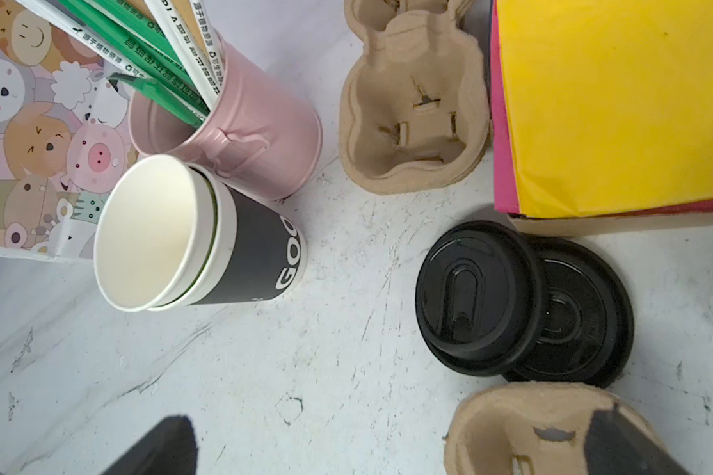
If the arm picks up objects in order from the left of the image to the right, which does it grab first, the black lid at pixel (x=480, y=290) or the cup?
the cup
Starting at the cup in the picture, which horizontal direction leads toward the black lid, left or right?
right
